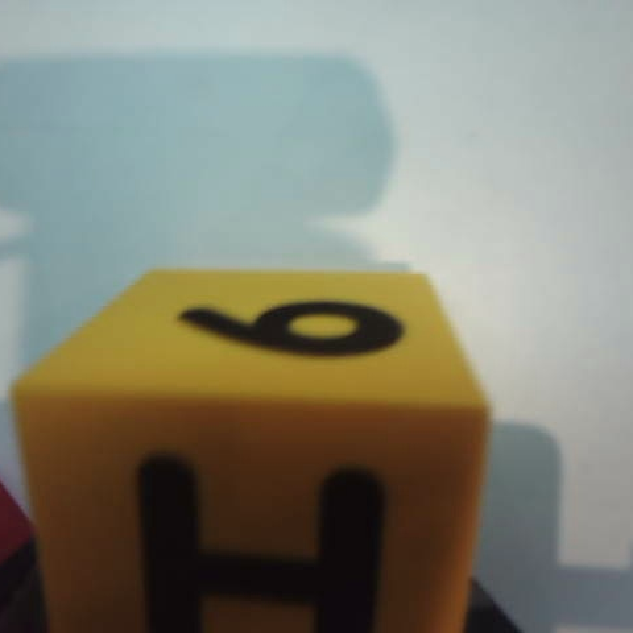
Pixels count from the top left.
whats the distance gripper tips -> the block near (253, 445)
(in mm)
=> 39
